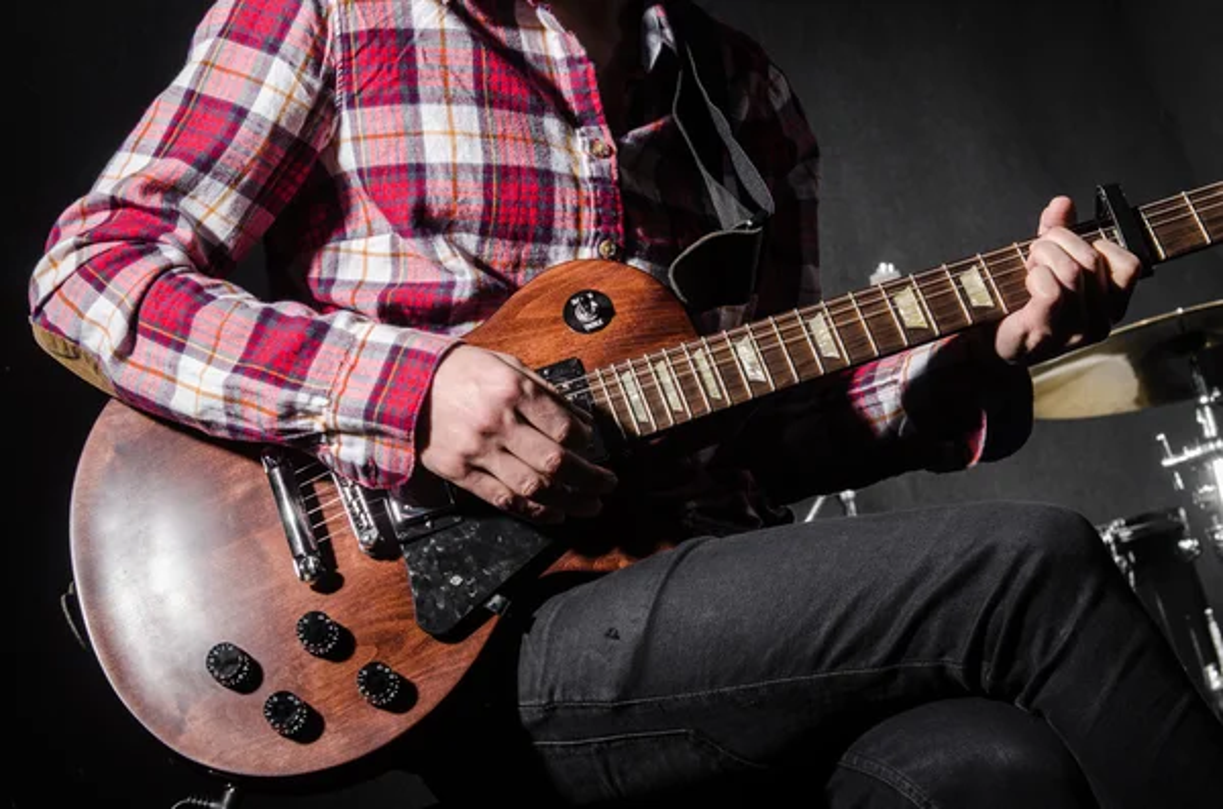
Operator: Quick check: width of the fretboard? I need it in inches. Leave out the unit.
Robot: 1.9
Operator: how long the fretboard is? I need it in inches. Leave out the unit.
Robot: 17.1
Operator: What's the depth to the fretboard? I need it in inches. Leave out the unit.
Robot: 40.4
